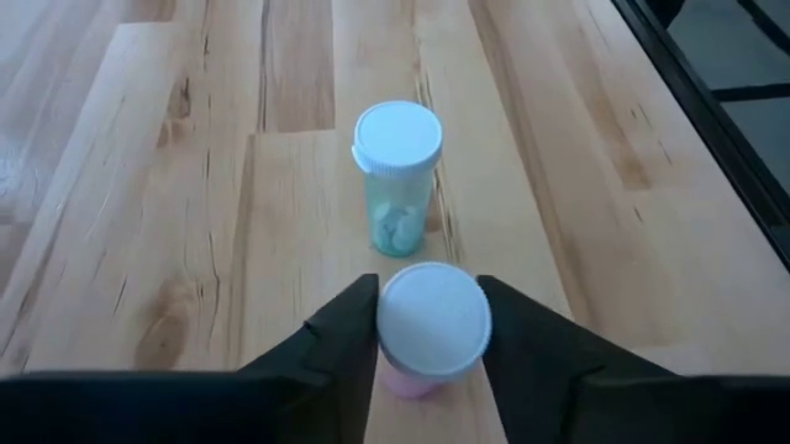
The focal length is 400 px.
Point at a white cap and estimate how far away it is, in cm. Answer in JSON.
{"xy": [396, 149], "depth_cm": 11.7}
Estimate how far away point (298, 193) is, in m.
0.181
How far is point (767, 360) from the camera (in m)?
0.144
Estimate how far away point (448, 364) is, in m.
0.085
